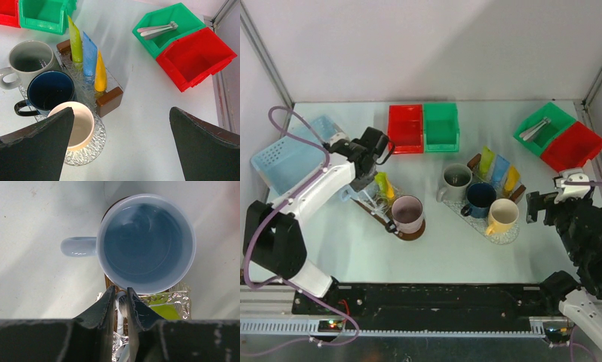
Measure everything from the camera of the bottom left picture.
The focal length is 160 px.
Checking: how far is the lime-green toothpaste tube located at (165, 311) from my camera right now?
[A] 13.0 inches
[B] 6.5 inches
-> [B]
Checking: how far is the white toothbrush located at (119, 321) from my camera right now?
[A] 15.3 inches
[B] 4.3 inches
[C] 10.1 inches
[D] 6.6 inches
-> [D]
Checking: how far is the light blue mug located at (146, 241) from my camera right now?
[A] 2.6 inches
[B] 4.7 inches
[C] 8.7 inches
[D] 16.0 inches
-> [C]
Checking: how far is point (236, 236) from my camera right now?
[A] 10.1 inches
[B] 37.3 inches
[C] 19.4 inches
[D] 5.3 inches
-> [A]
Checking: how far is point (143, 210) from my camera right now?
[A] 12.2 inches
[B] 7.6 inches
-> [B]
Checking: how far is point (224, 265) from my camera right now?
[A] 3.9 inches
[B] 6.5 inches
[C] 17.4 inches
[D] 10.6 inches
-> [D]
